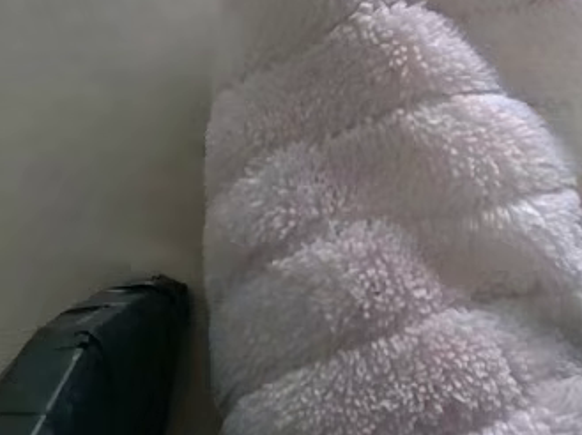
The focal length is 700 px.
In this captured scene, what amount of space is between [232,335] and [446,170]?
31 mm

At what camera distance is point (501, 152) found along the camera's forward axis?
7.7cm

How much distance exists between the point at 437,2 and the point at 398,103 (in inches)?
0.58

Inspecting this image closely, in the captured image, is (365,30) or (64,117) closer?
(365,30)

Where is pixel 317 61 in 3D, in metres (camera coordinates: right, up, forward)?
(0.003, 0.018, 0.082)

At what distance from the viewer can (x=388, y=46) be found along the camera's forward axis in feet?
0.258

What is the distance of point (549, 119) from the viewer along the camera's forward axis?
86 mm

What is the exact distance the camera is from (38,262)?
0.104 metres

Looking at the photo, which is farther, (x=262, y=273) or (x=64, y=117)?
(x=64, y=117)

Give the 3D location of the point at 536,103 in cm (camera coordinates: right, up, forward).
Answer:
(3.1, 1.4, 8.5)

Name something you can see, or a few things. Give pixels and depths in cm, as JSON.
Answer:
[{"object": "towel", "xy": [466, 223], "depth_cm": 7.5}]

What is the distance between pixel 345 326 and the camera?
0.236 feet

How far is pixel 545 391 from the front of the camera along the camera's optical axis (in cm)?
7.1

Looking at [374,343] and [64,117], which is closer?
[374,343]

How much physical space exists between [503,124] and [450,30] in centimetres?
1.3

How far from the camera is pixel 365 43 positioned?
3.12 inches

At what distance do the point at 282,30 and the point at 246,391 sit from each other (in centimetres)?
4.2

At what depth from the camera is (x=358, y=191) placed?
77 millimetres
